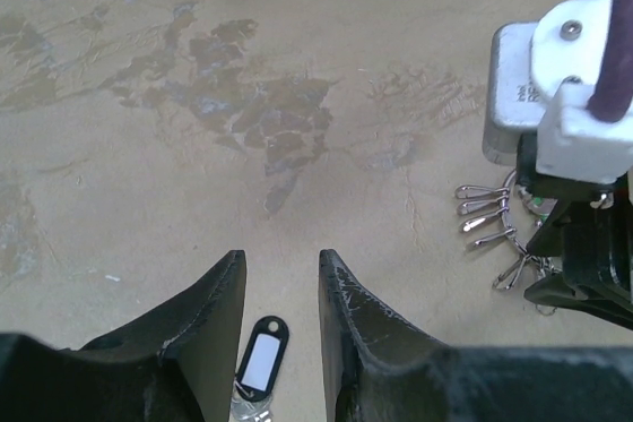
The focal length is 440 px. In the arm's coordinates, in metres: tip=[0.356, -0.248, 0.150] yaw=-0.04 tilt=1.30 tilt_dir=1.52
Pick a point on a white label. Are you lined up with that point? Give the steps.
White label: at (259, 354)
Where the gripper would land if lowered vertically: (286, 325)
Gap right in the picture ≈ -0.015 m
Gap up in the picture ≈ -0.017 m
Picture right, in the arm's axes = (cos(yaw), sin(yaw)) = (cos(-0.04), sin(-0.04)) = (0.999, -0.040)
Picture up, in the arm's axes = (-sin(yaw), cos(yaw)) = (0.040, 0.999)
Move = gap right · picture right + gap up · picture up = -0.015 · (0.999, -0.040) + (-0.017) · (0.040, 0.999) = (-0.016, -0.016) m
Goal = tip + move = (0.356, -0.248) + (-0.016, -0.016) = (0.340, -0.264) m
Length of the move = √((-0.016)² + (-0.016)²) = 0.023 m
Lined up (within 0.02 m)? 0.023 ≥ 0.02, so no
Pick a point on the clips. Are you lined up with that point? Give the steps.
Clips: at (493, 216)
Where the gripper would land if lowered vertically: (286, 325)
Gap right in the picture ≈ 0.141 m
Gap up in the picture ≈ 0.072 m
Picture right, in the arm's axes = (cos(yaw), sin(yaw)) = (cos(-0.04), sin(-0.04)) = (0.999, -0.040)
Picture up, in the arm's axes = (-sin(yaw), cos(yaw)) = (0.040, 0.999)
Move = gap right · picture right + gap up · picture up = 0.141 · (0.999, -0.040) + 0.072 · (0.040, 0.999) = (0.144, 0.066) m
Goal = tip + move = (0.356, -0.248) + (0.144, 0.066) = (0.500, -0.182) m
Length of the move = √(0.144² + 0.066²) = 0.158 m
Lined up (within 0.02 m)? 0.158 ≥ 0.02, so no
